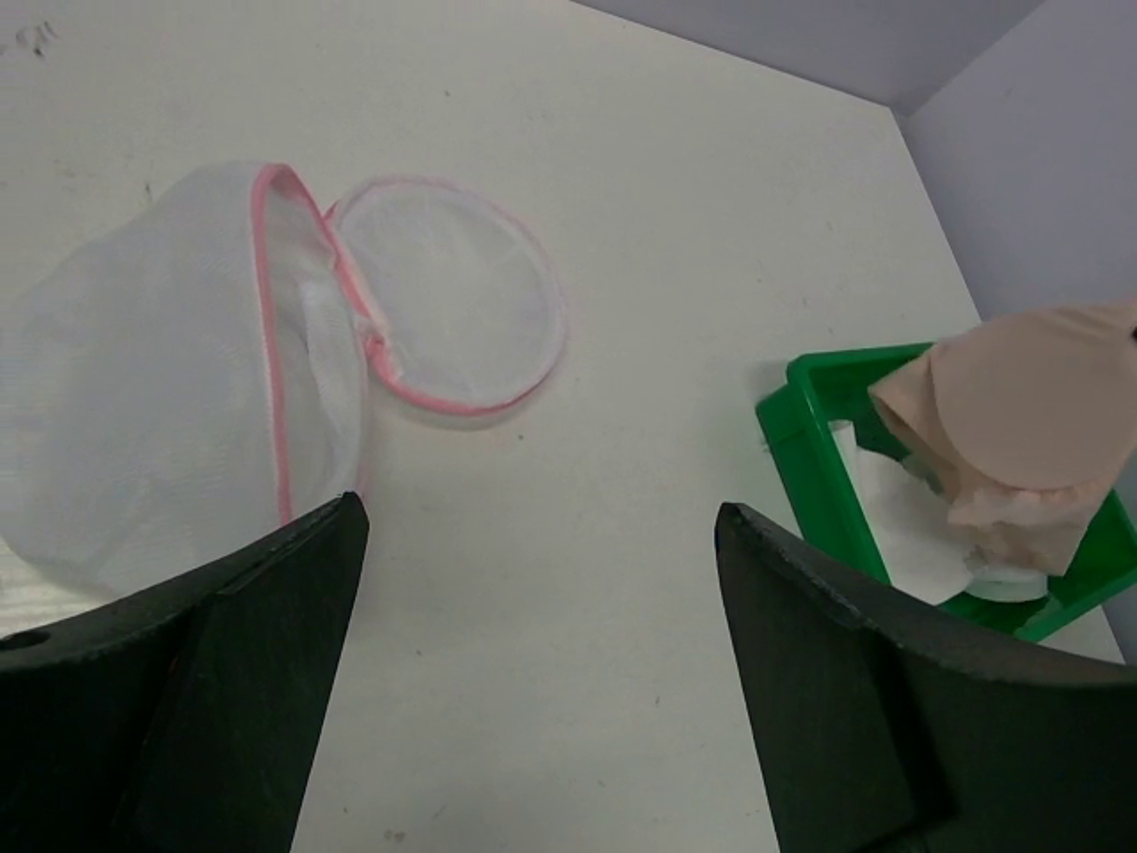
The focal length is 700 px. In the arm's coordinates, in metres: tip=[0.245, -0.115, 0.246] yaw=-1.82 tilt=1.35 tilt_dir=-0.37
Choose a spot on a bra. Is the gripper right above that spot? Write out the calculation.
Bra: at (1024, 398)
Where the gripper would land: (323, 647)
Error right in the image ≈ 0.351 m
Error up in the image ≈ 0.148 m
Image right, in the arm's axes = (cos(yaw), sin(yaw)) = (cos(-1.82), sin(-1.82)) = (-0.247, -0.969)
Image up, in the arm's axes = (-sin(yaw), cos(yaw)) = (0.969, -0.247)
Move = error right · image right + error up · image up = 0.351 · (-0.247, -0.969) + 0.148 · (0.969, -0.247) = (0.057, -0.377) m
New position = tip + move = (0.245, -0.115) + (0.057, -0.377) = (0.302, -0.492) m
Length of the move = √(0.057² + (-0.377)²) = 0.381 m
Lined up (within 0.02 m)? 0.381 ≥ 0.02, so no
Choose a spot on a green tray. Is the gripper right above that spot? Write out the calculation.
Green tray: at (818, 445)
Where the gripper would land: (323, 647)
Error right in the image ≈ 0.299 m
Error up in the image ≈ 0.150 m
Image right, in the arm's axes = (cos(yaw), sin(yaw)) = (cos(-1.82), sin(-1.82)) = (-0.247, -0.969)
Image up, in the arm's axes = (-sin(yaw), cos(yaw)) = (0.969, -0.247)
Move = error right · image right + error up · image up = 0.299 · (-0.247, -0.969) + 0.150 · (0.969, -0.247) = (0.071, -0.327) m
New position = tip + move = (0.245, -0.115) + (0.071, -0.327) = (0.316, -0.442) m
Length of the move = √(0.071² + (-0.327)²) = 0.335 m
Lined up (within 0.02 m)? 0.335 ≥ 0.02, so no
